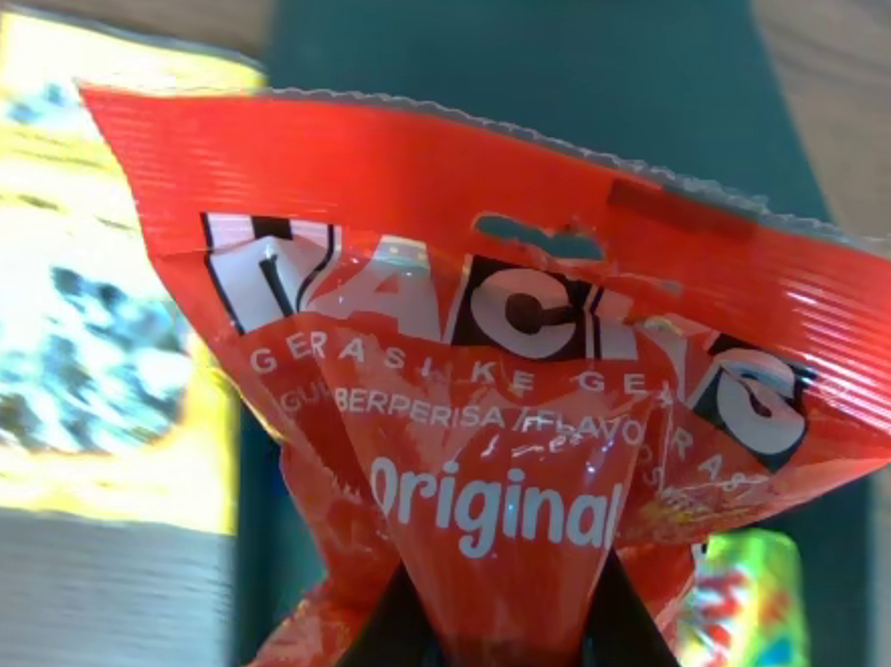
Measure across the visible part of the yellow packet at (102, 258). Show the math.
Real size ≈ 16.0 cm
Opposite edges: (75, 513), (126, 33)
Size in the image = √((126 − 75)² + (513 − 33)²) = 483 px
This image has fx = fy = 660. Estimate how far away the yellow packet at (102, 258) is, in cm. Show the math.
Distance = focal length × real size / size in the image = 660 × 16.0 / 483 = 21.9 cm
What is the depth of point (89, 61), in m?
0.21
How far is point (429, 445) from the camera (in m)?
0.08
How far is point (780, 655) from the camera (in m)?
0.24
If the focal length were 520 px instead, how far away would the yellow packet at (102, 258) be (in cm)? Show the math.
Distance = focal length × real size / size in the image = 520 × 16.0 / 483 = 17.2 cm
